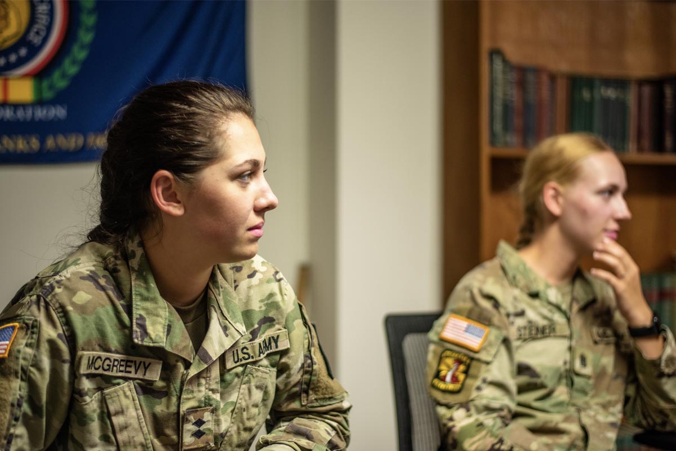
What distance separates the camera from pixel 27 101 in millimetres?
2322

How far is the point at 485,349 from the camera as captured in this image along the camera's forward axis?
1600mm

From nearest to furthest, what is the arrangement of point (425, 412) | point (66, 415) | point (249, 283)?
point (66, 415), point (249, 283), point (425, 412)

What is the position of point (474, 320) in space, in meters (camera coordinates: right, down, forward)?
(0.35, 0.24, 1.65)

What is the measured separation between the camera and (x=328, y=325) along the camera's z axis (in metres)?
2.62

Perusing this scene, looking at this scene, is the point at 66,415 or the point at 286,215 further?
the point at 286,215

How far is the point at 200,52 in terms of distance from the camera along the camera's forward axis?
8.16 ft

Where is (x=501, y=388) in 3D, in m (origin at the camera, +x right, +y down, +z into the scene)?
(0.40, 0.40, 1.59)

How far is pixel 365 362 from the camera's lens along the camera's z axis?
2.58 m

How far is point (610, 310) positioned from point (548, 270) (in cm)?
21

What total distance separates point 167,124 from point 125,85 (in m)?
1.40

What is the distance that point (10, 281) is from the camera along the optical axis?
2371mm

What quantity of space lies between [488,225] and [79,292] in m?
1.67

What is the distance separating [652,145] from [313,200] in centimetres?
145

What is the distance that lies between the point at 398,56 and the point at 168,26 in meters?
0.90

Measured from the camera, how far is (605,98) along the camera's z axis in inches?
105

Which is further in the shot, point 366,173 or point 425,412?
point 366,173

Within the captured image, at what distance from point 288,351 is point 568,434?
2.62 feet

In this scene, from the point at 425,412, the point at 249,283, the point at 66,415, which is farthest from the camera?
the point at 425,412

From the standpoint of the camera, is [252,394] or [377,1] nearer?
[252,394]

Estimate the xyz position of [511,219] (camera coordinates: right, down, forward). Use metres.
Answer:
(0.70, -0.02, 2.62)

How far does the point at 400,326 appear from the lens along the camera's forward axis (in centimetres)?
174

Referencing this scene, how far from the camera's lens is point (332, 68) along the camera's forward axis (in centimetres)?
255
